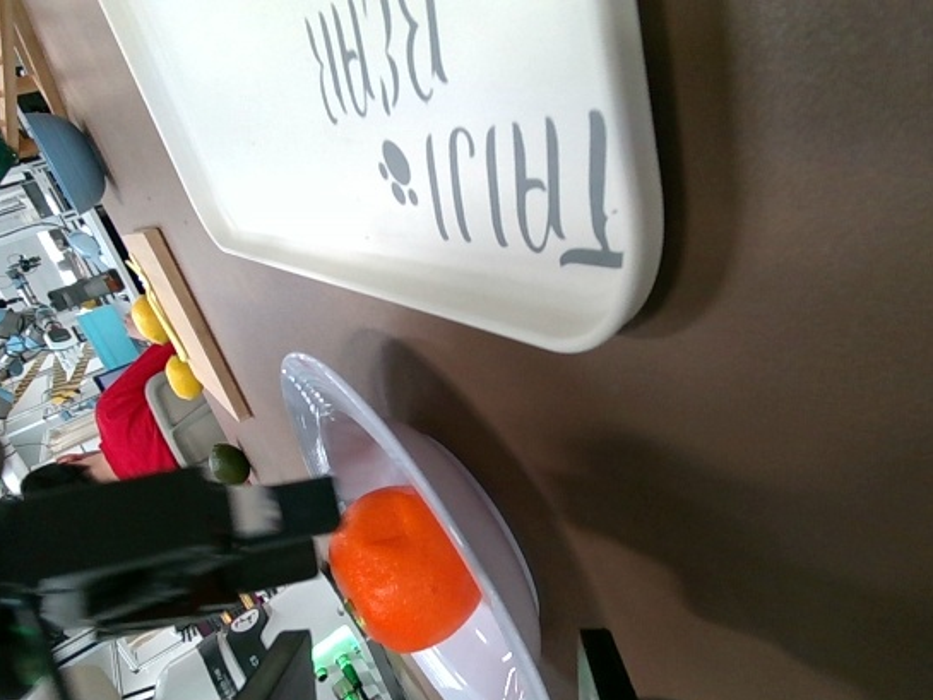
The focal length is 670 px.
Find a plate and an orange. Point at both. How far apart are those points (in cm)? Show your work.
Plate: at (481, 671), depth ≈ 32.4 cm
Orange: at (410, 589), depth ≈ 26.2 cm
Gap across the image ≈ 6.3 cm
Depth gap = 32.4 - 26.2 = 6.2 cm
Straight-line distance = sqrt(gap across the image^2 + depth gap^2) = sqrt(6.3^2 + 6.2^2) = 8.8 cm
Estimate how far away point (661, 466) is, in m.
0.161
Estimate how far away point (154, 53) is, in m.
0.355
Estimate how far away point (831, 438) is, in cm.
11.5
